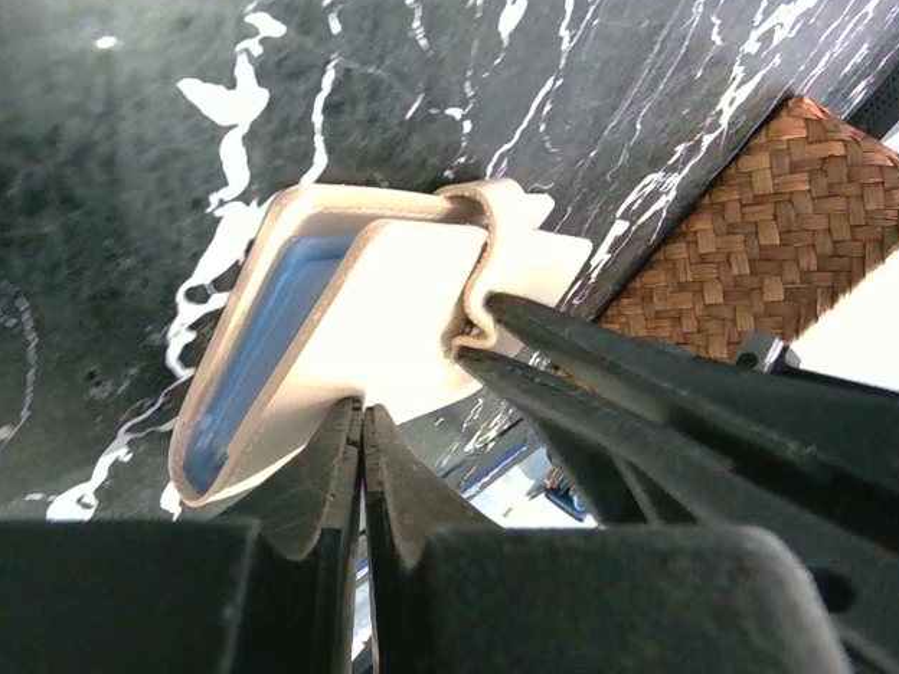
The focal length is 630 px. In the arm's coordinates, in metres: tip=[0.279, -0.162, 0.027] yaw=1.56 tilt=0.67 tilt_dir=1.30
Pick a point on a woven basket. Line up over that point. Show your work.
Woven basket: at (817, 199)
Where the gripper would land: (317, 360)
Error right in the image ~ 0.244 m
Error up in the image ~ -0.070 m (as if seen from straight overhead; perspective puts the point's pixel above the landing spot)
Image right, in the arm's axes = (cos(yaw), sin(yaw)) = (cos(1.56), sin(1.56)) = (0.011, 1.000)
Image up, in the arm's axes = (-sin(yaw), cos(yaw)) = (-1.000, 0.011)
Move = error right * image right + error up * image up = 0.244 * (0.011, 1.000) + (-0.070) * (-1.000, 0.011) = (0.073, 0.243) m
New position = tip + move = (0.279, -0.162) + (0.073, 0.243) = (0.352, 0.081) m
Length of the move = sqrt(0.073**2 + 0.243**2) = 0.254 m
Already lined up (within 0.02 m)? 0.254 >= 0.02, so no
